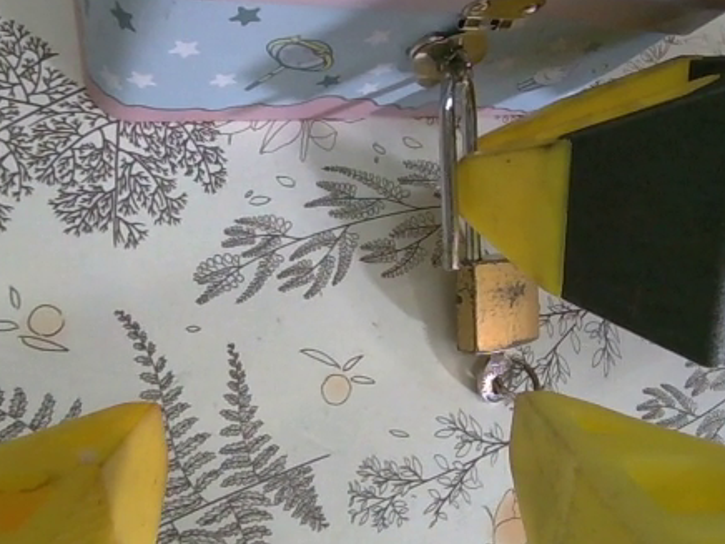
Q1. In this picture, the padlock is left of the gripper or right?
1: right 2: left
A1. 1

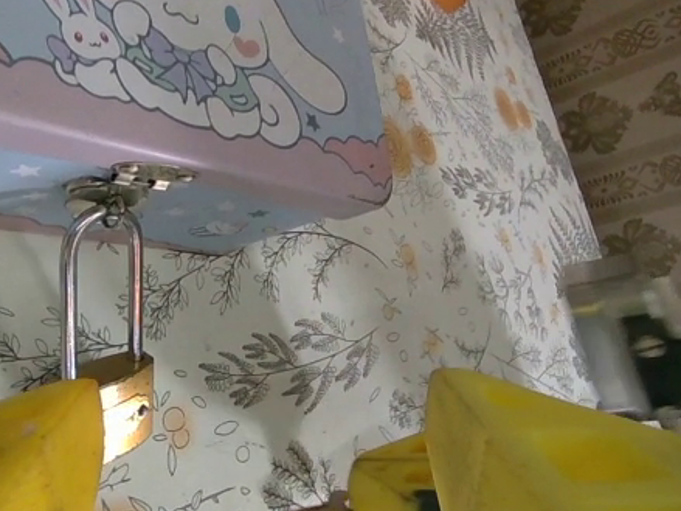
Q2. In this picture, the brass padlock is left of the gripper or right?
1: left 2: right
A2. 1

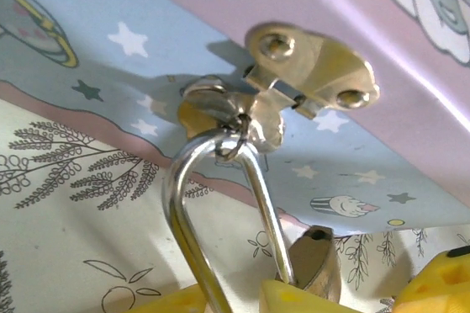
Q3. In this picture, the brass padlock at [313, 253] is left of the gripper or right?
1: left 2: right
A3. 2

